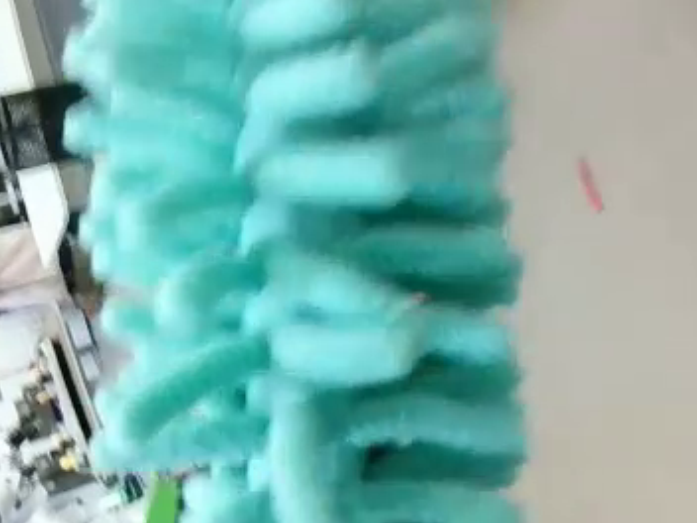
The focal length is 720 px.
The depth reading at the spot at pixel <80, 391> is 87.2 inches.
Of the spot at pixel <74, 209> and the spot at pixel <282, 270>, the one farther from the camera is the spot at pixel <74, 209>.
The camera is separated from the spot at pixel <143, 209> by 4.3 inches.
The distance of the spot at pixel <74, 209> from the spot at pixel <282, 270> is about 73.3 inches.
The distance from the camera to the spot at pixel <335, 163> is 4.0 inches.
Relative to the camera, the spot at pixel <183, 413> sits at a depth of 4.2 inches.
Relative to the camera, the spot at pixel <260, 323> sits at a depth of 4.1 inches.
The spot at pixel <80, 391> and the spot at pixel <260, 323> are 91.3 inches apart.
